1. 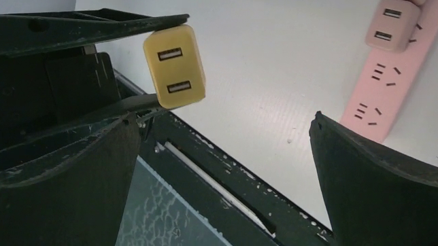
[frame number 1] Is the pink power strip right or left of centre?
Right.
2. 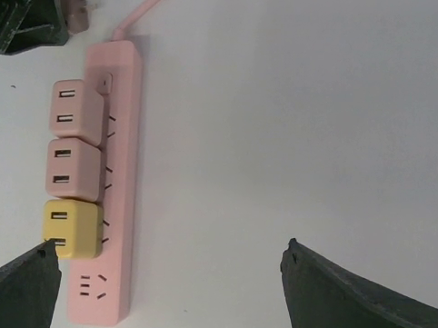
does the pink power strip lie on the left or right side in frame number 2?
Left.
